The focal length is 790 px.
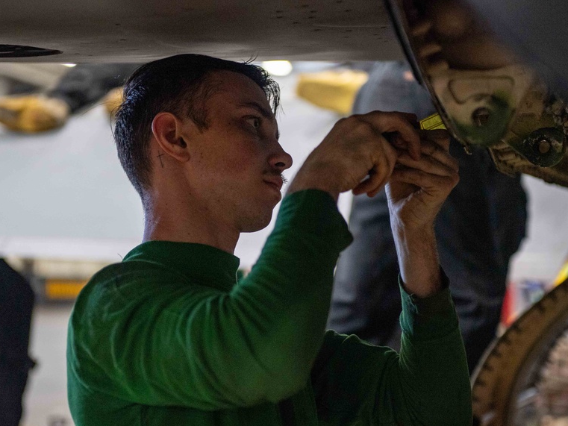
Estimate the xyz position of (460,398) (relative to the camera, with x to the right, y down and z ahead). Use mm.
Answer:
(220, 232, 983)

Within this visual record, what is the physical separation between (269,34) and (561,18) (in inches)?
16.1

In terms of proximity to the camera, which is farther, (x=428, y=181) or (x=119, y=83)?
(x=119, y=83)

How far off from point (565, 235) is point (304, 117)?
119 centimetres

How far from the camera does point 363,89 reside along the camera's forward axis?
7.12ft

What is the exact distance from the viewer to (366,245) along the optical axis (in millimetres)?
2029

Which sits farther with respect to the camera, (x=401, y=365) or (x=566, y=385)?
(x=566, y=385)

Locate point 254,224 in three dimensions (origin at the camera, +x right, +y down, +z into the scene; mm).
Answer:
(-32, 13, 867)

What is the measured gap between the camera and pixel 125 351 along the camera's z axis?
723 mm

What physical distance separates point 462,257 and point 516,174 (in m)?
0.80

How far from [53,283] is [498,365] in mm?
6117

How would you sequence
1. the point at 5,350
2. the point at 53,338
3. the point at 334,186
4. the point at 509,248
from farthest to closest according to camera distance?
the point at 53,338
the point at 5,350
the point at 509,248
the point at 334,186

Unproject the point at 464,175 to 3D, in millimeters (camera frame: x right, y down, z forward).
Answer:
(432, -89, 1894)

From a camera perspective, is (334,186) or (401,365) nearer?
(334,186)

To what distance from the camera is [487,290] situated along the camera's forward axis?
191 cm

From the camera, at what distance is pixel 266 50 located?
3.33ft

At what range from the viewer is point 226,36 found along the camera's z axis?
928 millimetres

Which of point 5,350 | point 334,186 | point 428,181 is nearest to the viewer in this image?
point 334,186

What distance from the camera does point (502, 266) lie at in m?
1.95

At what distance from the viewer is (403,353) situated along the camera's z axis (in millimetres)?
994

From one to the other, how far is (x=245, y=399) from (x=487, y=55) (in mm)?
390

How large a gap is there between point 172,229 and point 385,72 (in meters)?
1.32

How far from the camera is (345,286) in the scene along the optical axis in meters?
2.03
